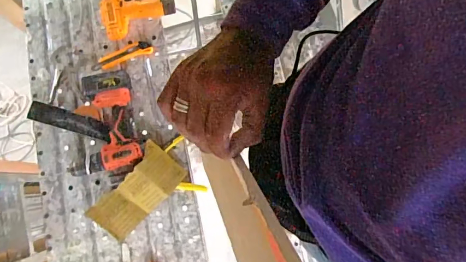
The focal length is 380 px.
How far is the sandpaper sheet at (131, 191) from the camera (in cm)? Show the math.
Edges: (171, 155), (106, 231)
Physical size across the line of sight ~ 25.0 cm
Size in pixels = sqrt((171 - 106)**2 + (231 - 155)**2) = 100 px
Distance = focal length * physical size / size in pixels = 380 * 25.0 / 100 = 95.0 cm
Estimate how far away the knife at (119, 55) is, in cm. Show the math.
Edges: (91, 68), (152, 46)
Physical size across the line of sight ~ 18.0 cm
Size in pixels = sqrt((152 - 91)**2 + (68 - 46)**2) = 65 px
Distance = focal length * physical size / size in pixels = 380 * 18.0 / 65 = 105.2 cm
